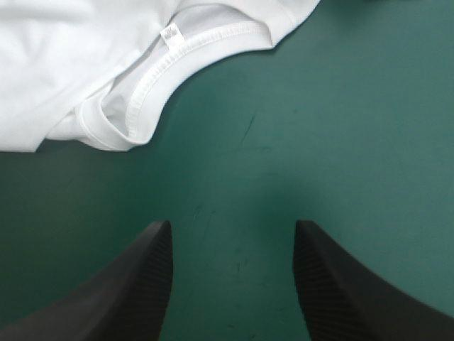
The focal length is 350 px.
Question: How far forward, along the gripper's axis, is the T-shirt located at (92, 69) from the tips of the jaws, in millimeters?
Answer: 223 mm ahead.

Question: How far sideways must you move the gripper to be aligned with the T-shirt, in millimeters?
Answer: Around 123 mm to the left.

